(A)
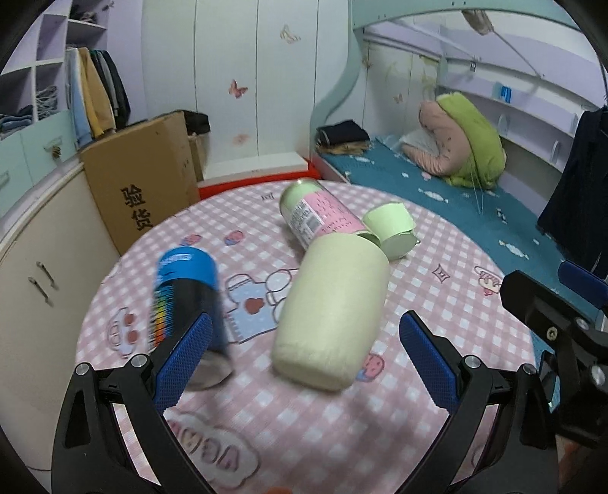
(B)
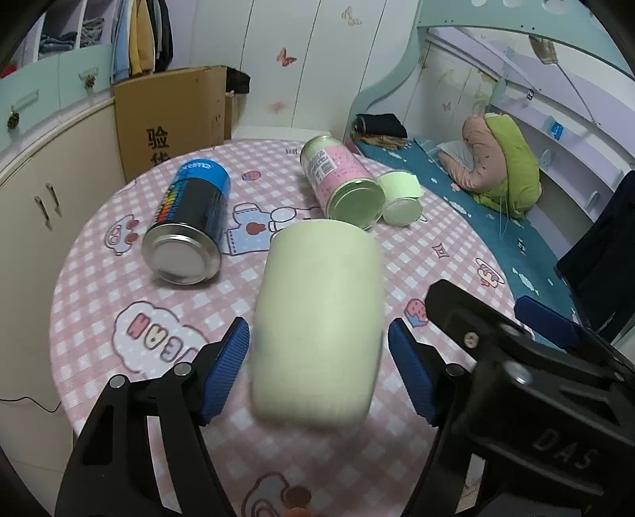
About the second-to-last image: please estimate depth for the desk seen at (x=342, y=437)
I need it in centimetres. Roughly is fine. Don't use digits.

thirteen centimetres

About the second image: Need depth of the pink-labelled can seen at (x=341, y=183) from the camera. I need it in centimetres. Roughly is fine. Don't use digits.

twenty-three centimetres

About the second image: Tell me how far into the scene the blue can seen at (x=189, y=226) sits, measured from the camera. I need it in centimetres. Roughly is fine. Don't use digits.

fifteen centimetres

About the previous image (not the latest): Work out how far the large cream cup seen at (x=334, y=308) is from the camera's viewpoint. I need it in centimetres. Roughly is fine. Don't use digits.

fifteen centimetres

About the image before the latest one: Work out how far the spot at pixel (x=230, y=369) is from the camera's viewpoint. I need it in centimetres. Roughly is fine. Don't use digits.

fifteen centimetres

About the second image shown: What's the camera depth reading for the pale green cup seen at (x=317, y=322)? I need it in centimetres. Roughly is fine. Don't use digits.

ten centimetres

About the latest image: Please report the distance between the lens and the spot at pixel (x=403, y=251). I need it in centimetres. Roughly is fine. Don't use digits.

twenty-seven centimetres

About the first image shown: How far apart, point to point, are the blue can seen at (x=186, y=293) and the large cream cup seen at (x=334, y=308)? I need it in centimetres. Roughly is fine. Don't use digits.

eleven centimetres

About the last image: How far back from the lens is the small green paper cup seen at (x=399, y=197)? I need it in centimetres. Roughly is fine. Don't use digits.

twenty-six centimetres

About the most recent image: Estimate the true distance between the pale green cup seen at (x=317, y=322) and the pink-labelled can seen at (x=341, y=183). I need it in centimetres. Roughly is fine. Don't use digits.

seventeen centimetres

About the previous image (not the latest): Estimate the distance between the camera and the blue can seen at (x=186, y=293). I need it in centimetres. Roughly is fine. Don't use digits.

sixteen centimetres

